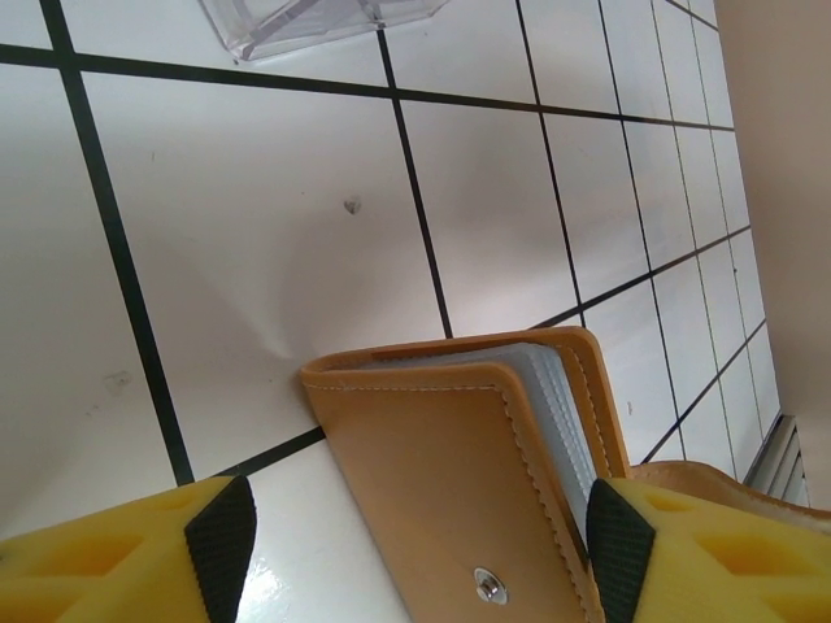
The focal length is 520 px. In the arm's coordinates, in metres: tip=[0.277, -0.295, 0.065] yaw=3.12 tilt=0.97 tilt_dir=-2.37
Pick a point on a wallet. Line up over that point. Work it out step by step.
Wallet: pixel (471, 444)
Going straight down, the gripper lands at: (264, 472)
Error right in the image ≈ 0.009 m
Error up in the image ≈ 0.010 m
Image right, in the arm's axes = (cos(yaw), sin(yaw)) = (cos(3.12), sin(3.12)) = (-1.000, 0.022)
Image up, in the arm's axes = (-sin(yaw), cos(yaw)) = (-0.022, -1.000)
Move = error right × image right + error up × image up = 0.009 × (-1.000, 0.022) + 0.010 × (-0.022, -1.000) = (-0.009, -0.010) m
Goal = tip + move = (0.277, -0.295) + (-0.009, -0.010) = (0.268, -0.305) m
Length of the move = √((-0.009)² + (-0.010)²) = 0.013 m
Lined up to begin with (within 0.02 m)? 0.013 < 0.02, so yes
